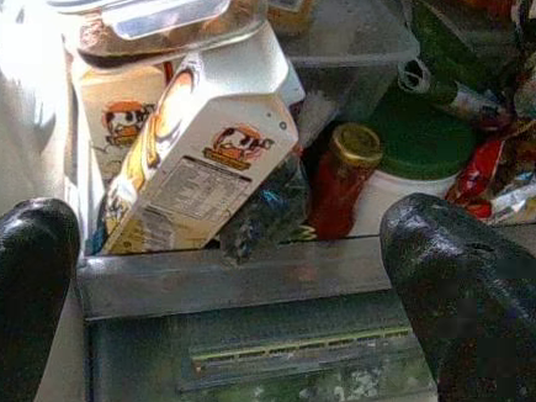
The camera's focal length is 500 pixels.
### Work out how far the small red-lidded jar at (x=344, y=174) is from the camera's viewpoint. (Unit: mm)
364 mm

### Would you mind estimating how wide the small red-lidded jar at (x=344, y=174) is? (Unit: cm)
3.8 cm

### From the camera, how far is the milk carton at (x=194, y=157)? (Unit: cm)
31.4 cm

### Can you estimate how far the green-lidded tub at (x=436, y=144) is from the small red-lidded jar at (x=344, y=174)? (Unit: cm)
8.1 cm

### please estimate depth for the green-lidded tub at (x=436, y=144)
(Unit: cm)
38.0 cm

